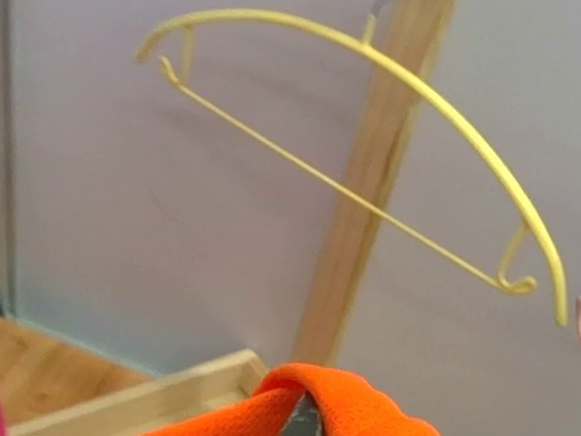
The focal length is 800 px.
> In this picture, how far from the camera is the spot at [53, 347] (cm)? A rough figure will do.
Looks like 96 cm.
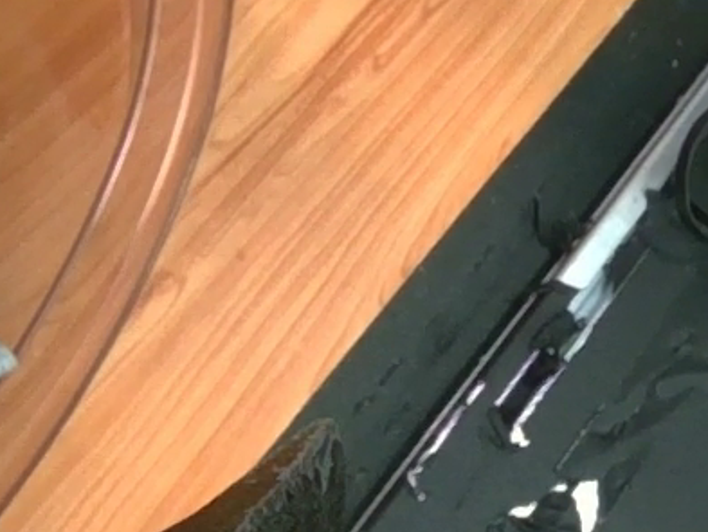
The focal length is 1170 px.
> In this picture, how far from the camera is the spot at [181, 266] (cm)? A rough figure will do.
Looks like 38 cm.
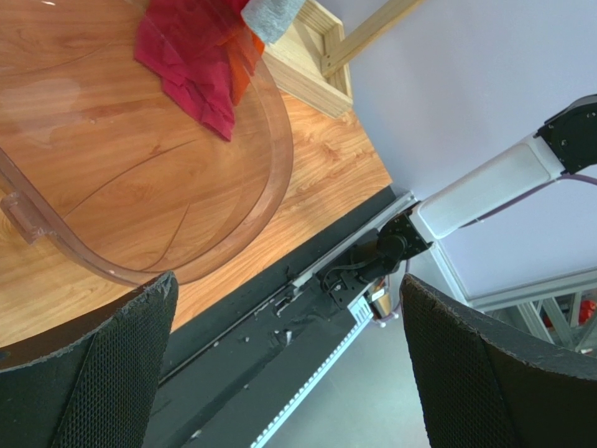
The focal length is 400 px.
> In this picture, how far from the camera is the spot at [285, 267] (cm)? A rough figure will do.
Looks like 60 cm.
